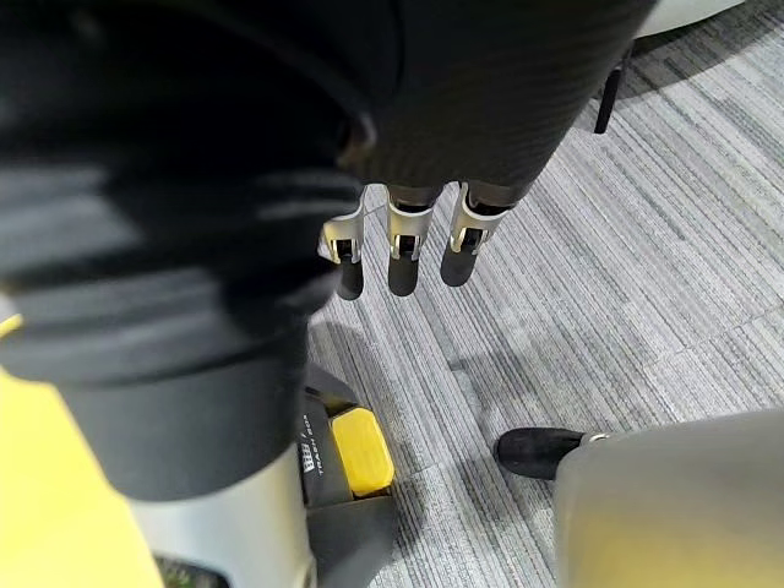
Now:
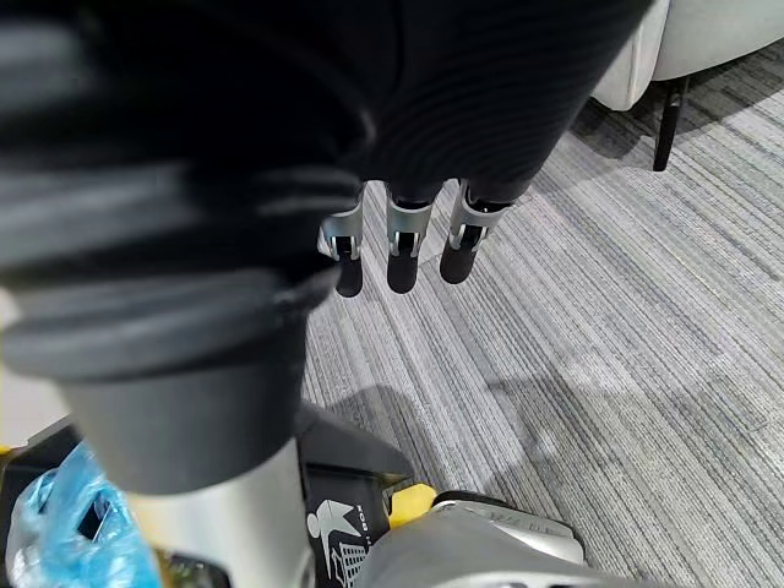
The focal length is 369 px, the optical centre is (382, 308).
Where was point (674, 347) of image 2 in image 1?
[591, 295]
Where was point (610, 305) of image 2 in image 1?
[542, 256]
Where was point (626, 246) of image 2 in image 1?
[562, 203]
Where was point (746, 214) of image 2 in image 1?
[667, 180]
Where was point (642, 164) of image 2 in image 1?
[585, 127]
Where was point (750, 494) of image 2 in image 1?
[637, 417]
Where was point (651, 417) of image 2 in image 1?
[564, 354]
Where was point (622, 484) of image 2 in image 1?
[535, 409]
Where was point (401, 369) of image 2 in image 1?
[350, 310]
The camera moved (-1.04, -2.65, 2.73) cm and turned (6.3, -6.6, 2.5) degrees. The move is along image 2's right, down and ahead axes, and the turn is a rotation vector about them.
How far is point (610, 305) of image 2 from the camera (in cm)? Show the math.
In image 1: (542, 256)
Lens distortion: small
Without the rotation = (542, 256) rotated by (-6.3, 6.6, -2.5) degrees = (592, 287)
Shift in x = 592 − 610 = -18 px
Pixels from centre = 592 − 382 = 210 px
Depth = (focal length × move right − pixels from centre × move ahead) / shift = (369 × (-1.04) − 210 × 2.73) / (-18) = (-383.76 − 573.3) / (-18) = -957.06 / (-18) = 53.2 cm
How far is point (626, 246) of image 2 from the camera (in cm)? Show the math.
In image 1: (562, 203)
Lens distortion: small
Without the rotation = (562, 203) rotated by (-6.3, 6.6, -2.5) degrees = (608, 232)
Shift in x = 608 − 626 = -18 px
Pixels from centre = 608 − 382 = 226 px
Depth = (focal length × move right − pixels from centre × move ahead) / shift = (369 × (-1.04) − 226 × 2.73) / (-18) = (-383.76 − 616.98) / (-18) = -1000.74 / (-18) = 55.6 cm
